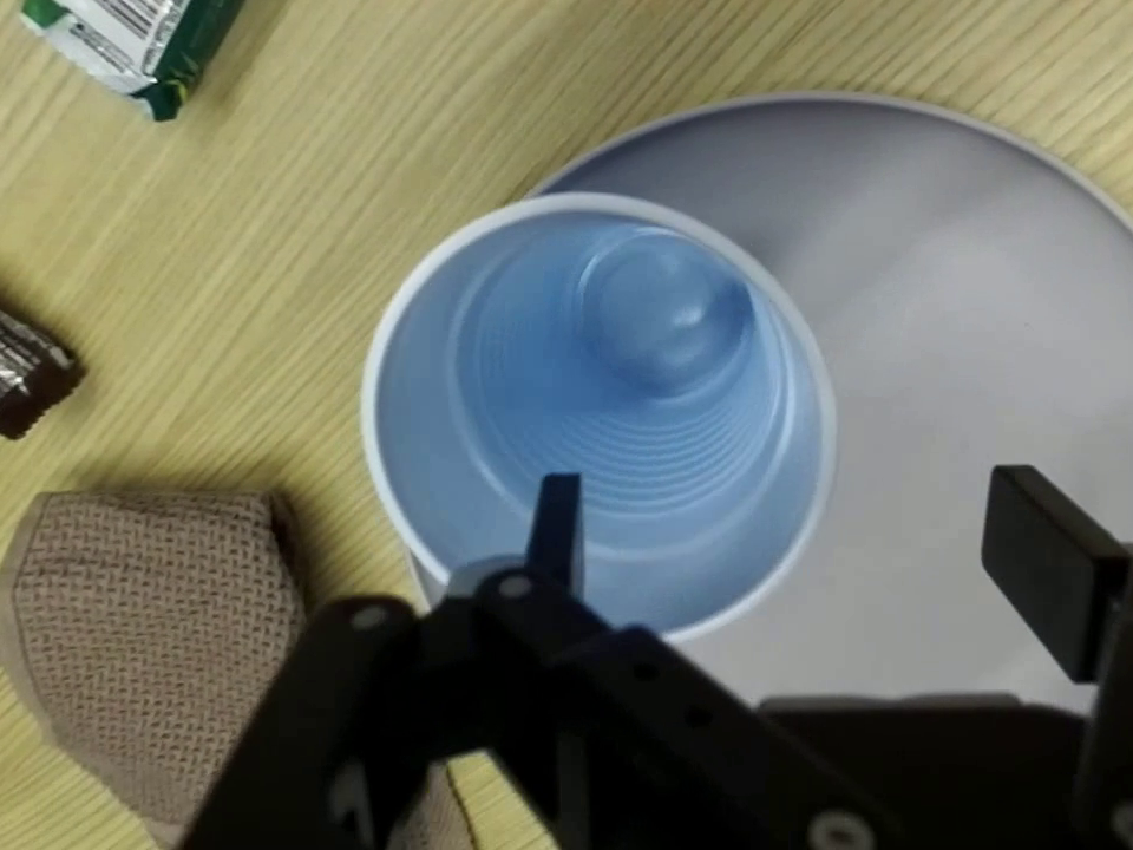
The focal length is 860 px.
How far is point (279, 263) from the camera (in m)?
0.288
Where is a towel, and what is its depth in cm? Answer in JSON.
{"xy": [148, 639], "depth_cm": 30.3}
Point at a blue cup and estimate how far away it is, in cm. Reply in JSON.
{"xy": [607, 418], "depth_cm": 26.4}
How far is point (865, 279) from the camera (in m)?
0.265
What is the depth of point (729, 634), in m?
0.315
